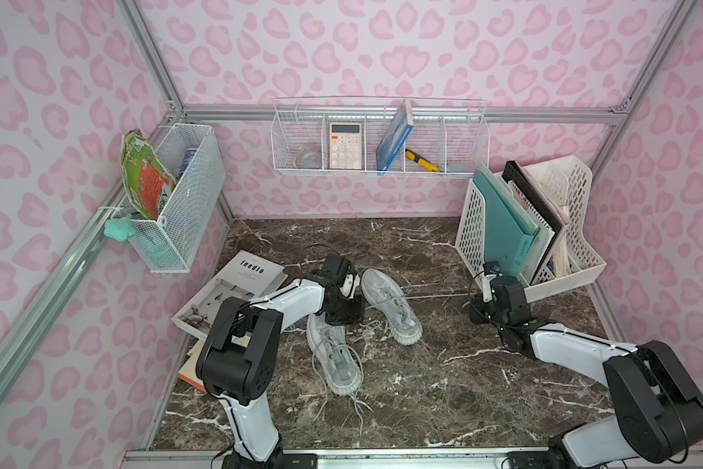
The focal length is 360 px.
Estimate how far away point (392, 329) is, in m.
0.930
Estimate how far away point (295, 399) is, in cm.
85.1
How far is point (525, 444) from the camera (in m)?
0.785
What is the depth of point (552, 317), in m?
0.985
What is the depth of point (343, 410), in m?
0.835
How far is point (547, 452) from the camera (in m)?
0.682
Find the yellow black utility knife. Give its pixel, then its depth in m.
(425, 162), 0.991 m
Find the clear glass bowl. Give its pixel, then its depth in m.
(307, 160), 0.958 m
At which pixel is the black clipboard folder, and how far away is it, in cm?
(513, 172), 91.0 cm
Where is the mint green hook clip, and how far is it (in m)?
(120, 229), 0.639 m
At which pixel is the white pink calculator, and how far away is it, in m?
(345, 139), 0.964 m
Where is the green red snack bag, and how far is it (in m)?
(147, 180), 0.766 m
